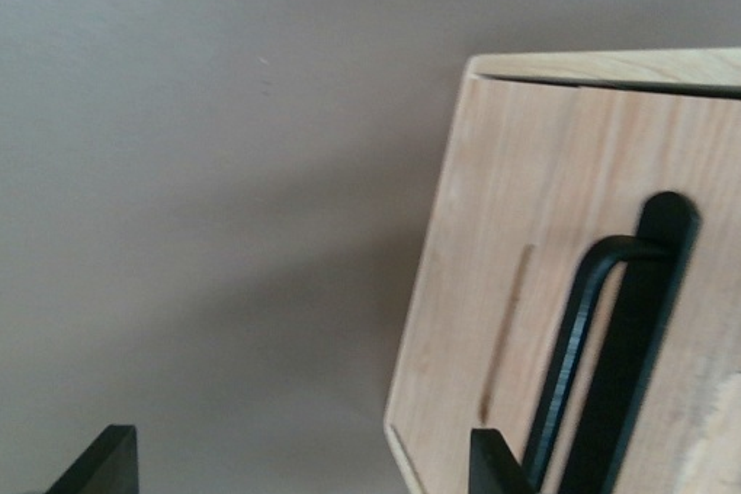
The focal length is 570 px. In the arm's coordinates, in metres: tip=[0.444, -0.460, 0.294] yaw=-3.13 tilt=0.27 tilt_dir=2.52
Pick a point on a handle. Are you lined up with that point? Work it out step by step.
Handle: pixel (615, 352)
Where the gripper would land: (241, 182)
Error right in the image ≈ 0.141 m
Error up in the image ≈ -0.026 m
Image right, in the arm's axes = (cos(yaw), sin(yaw)) = (cos(-3.13), sin(-3.13)) = (-1.000, -0.012)
Image up, in the arm's axes = (-sin(yaw), cos(yaw)) = (0.012, -1.000)
Move = error right · image right + error up · image up = 0.141 · (-1.000, -0.012) + (-0.026) · (0.012, -1.000) = (-0.141, 0.024) m
New position = tip + move = (0.444, -0.460) + (-0.141, 0.024) = (0.303, -0.436) m
Distance to move = √((-0.141)² + 0.024²) = 0.143 m
Lined up (within 0.02 m)? 0.143 ≥ 0.02, so no
